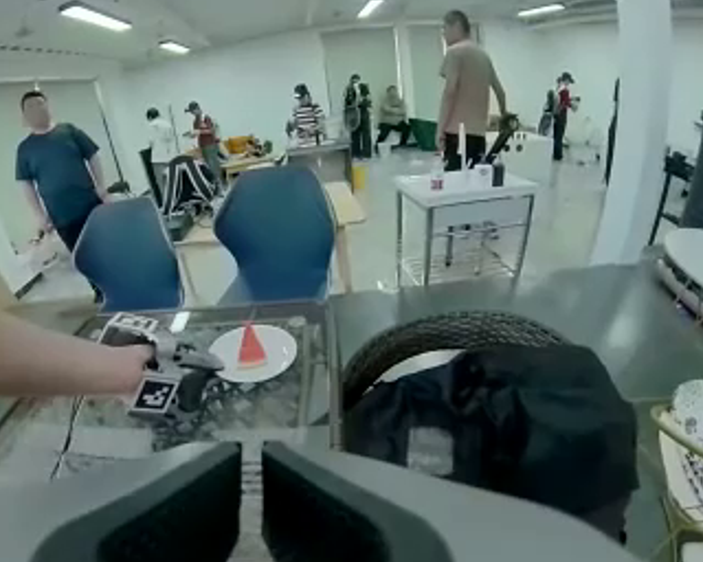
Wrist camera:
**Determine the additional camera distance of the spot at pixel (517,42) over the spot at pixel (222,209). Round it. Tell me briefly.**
4.0 m behind.

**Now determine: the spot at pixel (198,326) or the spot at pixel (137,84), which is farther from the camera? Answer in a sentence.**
I think the spot at pixel (137,84).

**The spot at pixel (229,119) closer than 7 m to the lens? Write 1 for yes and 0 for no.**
1

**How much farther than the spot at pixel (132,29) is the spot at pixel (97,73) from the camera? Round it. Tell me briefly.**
0.7 m, approximately.

